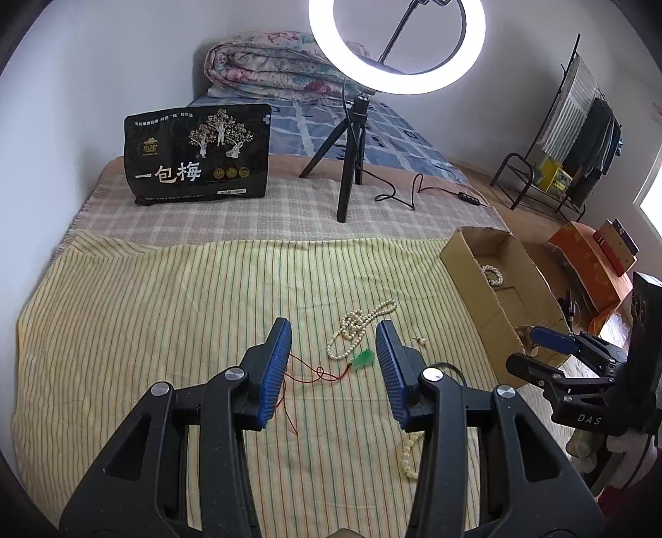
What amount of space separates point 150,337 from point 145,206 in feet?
0.767

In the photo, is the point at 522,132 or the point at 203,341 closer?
the point at 203,341

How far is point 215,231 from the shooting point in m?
0.328

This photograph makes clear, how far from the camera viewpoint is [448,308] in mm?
330

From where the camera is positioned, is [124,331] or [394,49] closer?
[124,331]

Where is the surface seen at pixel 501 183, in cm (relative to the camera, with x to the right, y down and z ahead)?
(152.7, -70.3, 185.2)

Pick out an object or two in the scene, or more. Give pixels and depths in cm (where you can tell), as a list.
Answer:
- small pearl necklace (356, 329)
- clothes rack (575, 137)
- folded quilt (281, 66): 79.9 cm
- red cord (320, 372)

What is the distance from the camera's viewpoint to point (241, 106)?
0.986ft

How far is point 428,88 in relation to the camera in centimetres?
30.5

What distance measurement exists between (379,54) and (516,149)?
5.002ft

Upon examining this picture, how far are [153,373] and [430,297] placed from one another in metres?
0.352

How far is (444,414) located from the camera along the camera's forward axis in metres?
0.057

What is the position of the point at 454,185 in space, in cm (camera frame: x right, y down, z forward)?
(34.6, -21.5, 64.3)

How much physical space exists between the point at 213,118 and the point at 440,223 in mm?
450

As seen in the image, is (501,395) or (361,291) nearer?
(501,395)

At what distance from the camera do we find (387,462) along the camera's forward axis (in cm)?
18.5

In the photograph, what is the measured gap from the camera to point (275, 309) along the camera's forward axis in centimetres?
27.4

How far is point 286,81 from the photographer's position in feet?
2.792
